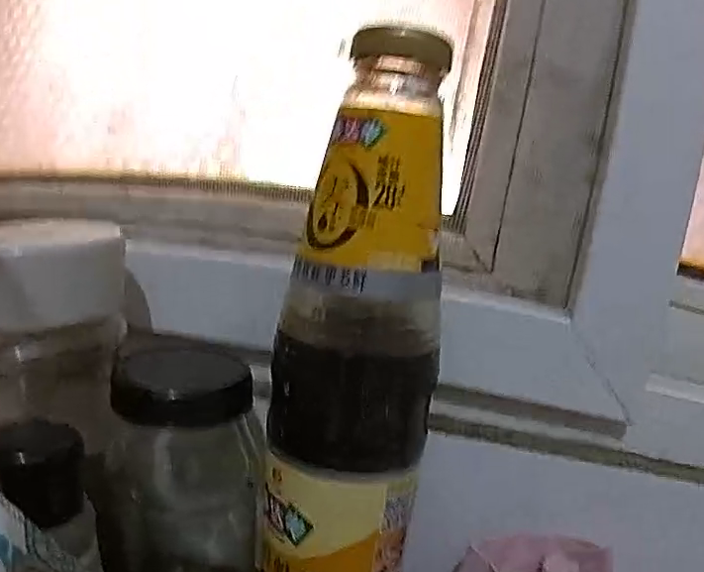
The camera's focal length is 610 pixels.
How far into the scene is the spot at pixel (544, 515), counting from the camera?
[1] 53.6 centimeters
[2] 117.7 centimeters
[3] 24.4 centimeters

3

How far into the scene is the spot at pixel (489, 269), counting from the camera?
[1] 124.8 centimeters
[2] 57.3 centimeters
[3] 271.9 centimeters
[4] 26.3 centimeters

4

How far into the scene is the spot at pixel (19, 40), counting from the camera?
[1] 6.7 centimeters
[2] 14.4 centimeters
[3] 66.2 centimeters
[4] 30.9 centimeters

4

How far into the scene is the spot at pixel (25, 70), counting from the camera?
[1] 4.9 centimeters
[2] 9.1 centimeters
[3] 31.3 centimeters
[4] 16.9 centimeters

3

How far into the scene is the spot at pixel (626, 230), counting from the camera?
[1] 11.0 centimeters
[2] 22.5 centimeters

2

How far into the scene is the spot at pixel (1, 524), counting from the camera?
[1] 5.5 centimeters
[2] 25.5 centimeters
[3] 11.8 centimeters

3

